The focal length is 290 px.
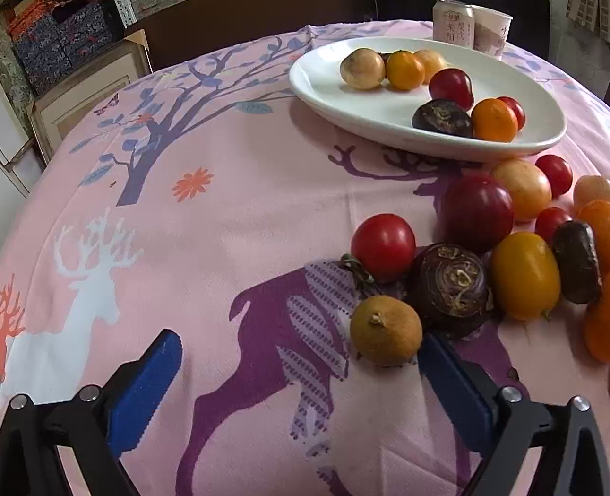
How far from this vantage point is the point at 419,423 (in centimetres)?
9.5

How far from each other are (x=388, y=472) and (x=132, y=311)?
0.152m

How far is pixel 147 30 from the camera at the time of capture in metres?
0.742

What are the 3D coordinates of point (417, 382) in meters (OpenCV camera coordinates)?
(0.047, 0.056, 0.106)

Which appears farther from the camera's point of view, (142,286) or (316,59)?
(316,59)

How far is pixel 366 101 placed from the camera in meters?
0.226

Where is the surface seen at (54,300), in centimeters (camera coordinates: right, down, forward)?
(-18.2, 3.7, 15.0)

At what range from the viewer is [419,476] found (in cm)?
8.1

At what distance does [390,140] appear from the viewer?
0.539 feet

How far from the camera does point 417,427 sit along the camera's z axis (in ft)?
0.309

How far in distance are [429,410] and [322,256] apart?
0.090 metres

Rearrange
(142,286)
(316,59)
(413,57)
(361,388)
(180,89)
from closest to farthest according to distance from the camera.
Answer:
(361,388), (142,286), (413,57), (316,59), (180,89)

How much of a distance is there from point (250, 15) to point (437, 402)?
118.1 centimetres

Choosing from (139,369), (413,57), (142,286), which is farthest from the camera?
(413,57)

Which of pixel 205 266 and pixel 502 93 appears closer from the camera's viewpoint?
pixel 205 266

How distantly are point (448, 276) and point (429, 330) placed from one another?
0.91 inches

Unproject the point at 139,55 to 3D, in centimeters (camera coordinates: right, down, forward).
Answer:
(-60.4, -71.6, 76.8)

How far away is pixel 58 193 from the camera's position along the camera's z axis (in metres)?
0.238

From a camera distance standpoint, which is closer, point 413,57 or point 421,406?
point 421,406

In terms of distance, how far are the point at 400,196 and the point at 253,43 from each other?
1.474ft

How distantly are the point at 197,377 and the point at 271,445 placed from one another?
4.6 centimetres

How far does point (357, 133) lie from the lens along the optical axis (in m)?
0.180

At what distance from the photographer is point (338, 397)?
107 mm
